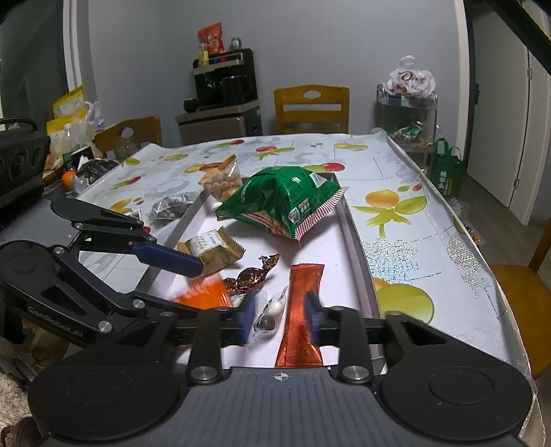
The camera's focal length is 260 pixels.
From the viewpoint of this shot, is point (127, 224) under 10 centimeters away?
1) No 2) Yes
1)
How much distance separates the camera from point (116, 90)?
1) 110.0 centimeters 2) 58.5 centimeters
1)
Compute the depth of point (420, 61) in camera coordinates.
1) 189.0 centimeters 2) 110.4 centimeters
2)
